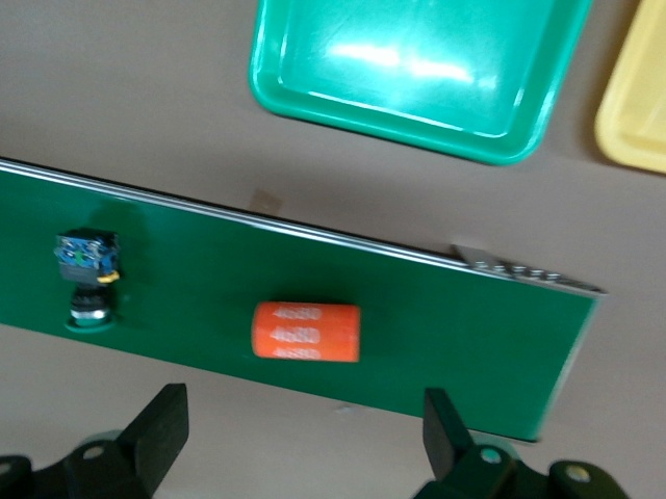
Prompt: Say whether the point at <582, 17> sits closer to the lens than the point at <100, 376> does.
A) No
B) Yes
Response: B) Yes

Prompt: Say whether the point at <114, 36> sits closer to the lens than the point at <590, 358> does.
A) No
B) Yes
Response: B) Yes

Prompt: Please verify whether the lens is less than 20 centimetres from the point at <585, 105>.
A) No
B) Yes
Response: A) No

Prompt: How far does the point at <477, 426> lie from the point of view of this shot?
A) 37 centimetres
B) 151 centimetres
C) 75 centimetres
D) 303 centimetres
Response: A) 37 centimetres

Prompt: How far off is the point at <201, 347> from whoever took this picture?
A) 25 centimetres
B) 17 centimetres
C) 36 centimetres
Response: C) 36 centimetres

